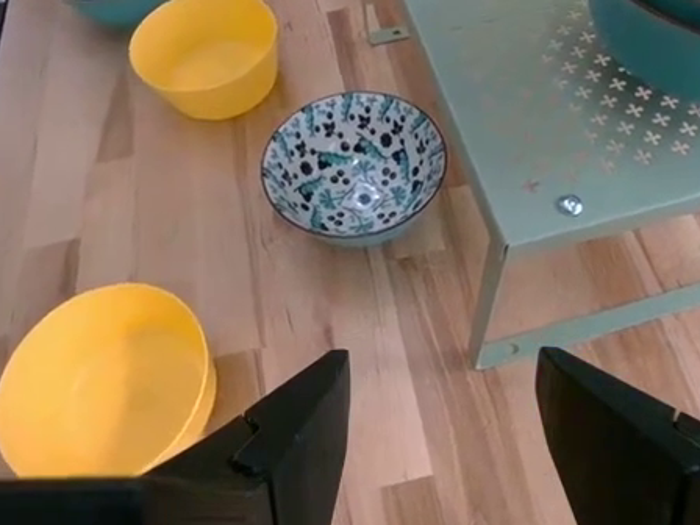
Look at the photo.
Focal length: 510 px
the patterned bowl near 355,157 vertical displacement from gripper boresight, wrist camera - Up 11 millimetres
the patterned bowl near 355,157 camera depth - 377 millimetres
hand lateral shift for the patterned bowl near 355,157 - Left 45 millimetres
